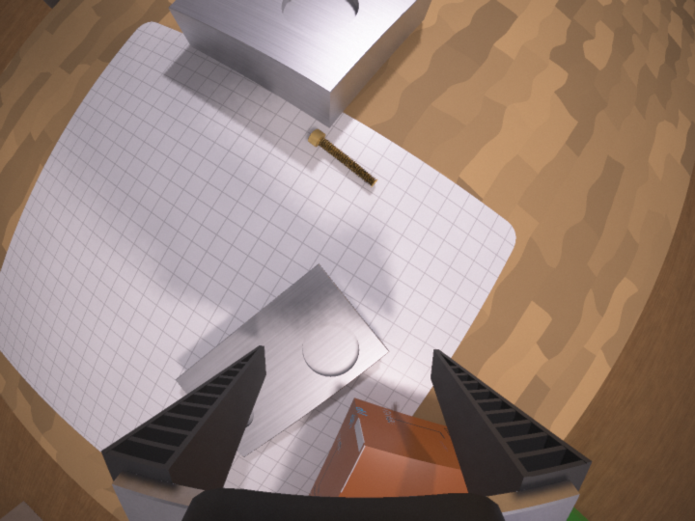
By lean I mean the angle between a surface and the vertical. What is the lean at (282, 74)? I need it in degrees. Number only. 0
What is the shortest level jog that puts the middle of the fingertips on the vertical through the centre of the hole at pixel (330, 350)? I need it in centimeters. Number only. 0.7
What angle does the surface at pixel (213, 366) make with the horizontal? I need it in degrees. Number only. 0
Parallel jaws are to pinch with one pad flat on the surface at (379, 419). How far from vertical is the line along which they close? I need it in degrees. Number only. 90
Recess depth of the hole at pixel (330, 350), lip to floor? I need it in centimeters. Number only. 0.3
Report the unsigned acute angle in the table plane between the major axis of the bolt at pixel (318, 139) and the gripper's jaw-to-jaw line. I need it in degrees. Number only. 38
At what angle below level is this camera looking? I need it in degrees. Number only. 87
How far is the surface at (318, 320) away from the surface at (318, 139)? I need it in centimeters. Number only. 9.6
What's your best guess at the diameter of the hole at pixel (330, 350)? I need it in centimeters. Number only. 2.9
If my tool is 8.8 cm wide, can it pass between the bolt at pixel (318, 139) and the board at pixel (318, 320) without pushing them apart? No
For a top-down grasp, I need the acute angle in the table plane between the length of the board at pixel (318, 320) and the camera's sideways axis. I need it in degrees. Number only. 39
